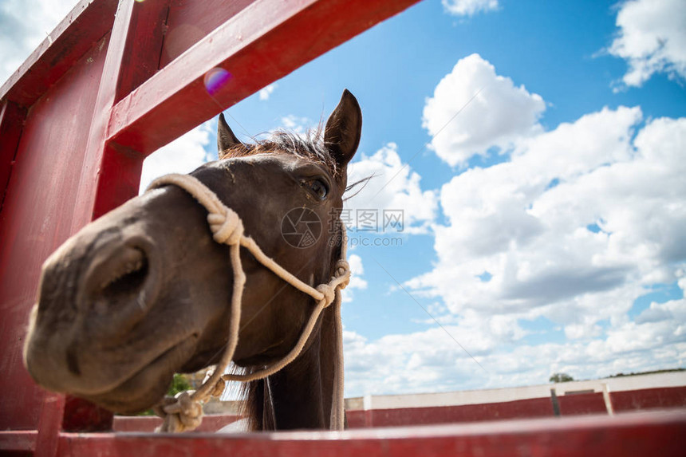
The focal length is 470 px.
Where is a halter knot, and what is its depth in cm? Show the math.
Location: (180, 413)
Opposite edges: (157, 429), (202, 405)
Span in the image = √((202 - 157)² + (429 - 405)²) = 51 px
Physical span ≈ 7.1 cm
Distance = focal length × physical span / span in the image = 470 × 7.1 / 51 = 65.4 cm
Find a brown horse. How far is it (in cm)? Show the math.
Location: (187, 284)
Opposite edges: (41, 384), (359, 140)
Span in the image = √((359 - 41)² + (384 - 140)²) = 401 px
Physical span ≈ 57.3 cm
Distance = focal length × physical span / span in the image = 470 × 57.3 / 401 = 67.2 cm
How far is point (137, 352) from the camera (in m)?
0.560
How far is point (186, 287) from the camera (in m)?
0.636
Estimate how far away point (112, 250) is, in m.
0.544
